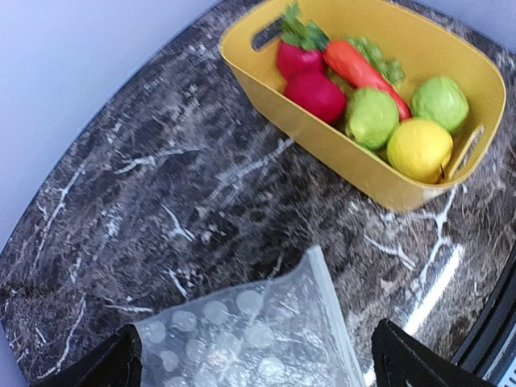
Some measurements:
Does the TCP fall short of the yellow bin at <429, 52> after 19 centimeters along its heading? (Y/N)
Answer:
Y
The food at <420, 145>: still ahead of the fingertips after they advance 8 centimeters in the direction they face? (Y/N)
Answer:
Y
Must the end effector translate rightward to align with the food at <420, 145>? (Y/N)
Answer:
Y
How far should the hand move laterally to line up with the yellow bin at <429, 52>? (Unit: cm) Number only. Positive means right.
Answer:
+22.3
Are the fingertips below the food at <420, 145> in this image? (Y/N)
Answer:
Y
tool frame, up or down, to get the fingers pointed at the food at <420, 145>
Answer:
up
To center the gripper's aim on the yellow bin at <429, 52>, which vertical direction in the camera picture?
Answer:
up
